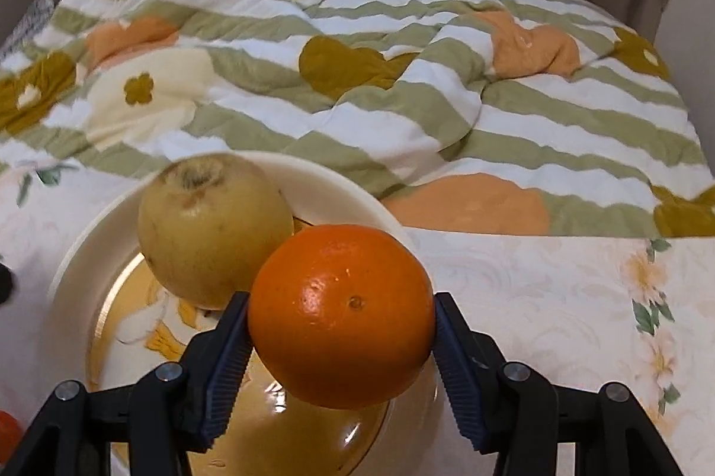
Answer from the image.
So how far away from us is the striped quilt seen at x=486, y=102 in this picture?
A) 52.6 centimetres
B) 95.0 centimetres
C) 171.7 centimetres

A) 52.6 centimetres

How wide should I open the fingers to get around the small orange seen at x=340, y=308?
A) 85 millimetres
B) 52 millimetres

B) 52 millimetres

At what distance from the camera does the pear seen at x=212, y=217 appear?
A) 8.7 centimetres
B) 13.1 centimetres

B) 13.1 centimetres

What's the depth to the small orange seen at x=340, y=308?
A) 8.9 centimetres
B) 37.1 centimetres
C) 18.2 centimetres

A) 8.9 centimetres

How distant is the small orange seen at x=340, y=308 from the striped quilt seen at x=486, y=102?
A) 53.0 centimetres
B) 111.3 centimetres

A) 53.0 centimetres

